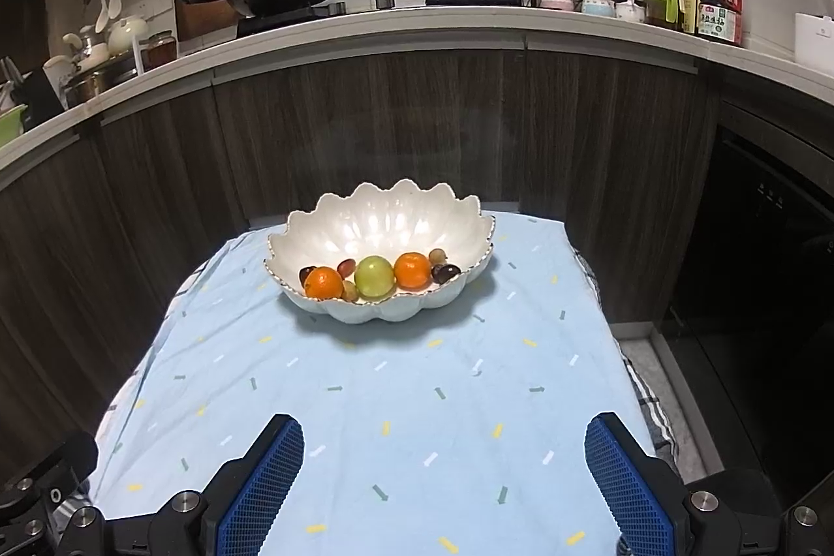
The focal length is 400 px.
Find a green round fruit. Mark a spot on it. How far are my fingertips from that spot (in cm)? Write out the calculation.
Where the fingertips would meet: pixel (446, 418), depth ≈ 12.9 cm
Green round fruit: pixel (374, 273), depth ≈ 45.8 cm
Ahead = object depth - fingertip depth = 45.8 - 12.9 = 32.9 cm
Right of the fingertips ≈ -8.0 cm
Down from the fingertips ≈ -7.5 cm
Distance = √(ahead² + right² + down²) = √(32.9² + (-8.0)² + (-7.5)²) = 34.7 cm
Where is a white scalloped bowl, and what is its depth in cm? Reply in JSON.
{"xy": [396, 220], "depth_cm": 58.8}
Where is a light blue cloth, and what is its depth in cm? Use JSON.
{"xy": [443, 532], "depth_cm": 26.3}
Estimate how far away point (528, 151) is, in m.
0.718
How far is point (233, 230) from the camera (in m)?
0.814
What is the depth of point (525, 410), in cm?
34.8
